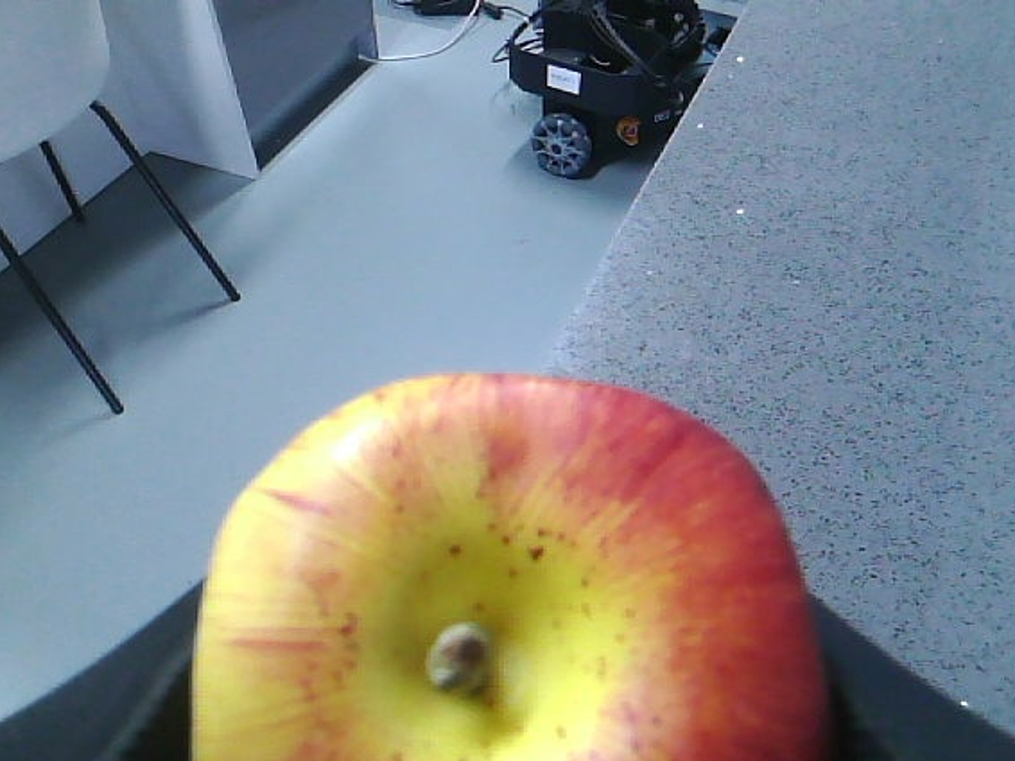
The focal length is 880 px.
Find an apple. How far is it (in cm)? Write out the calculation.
Pixel: (506, 618)
Opposite edges: (201, 617), (811, 617)
Apparent size = 811 - 201 = 610 px
Real size: about 5.9 cm
Depth = focal length * real size / apparent size = 880 * 5.9 / 610 = 8.5 cm
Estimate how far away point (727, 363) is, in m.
0.552
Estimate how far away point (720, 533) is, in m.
0.088
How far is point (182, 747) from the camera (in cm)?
8.3
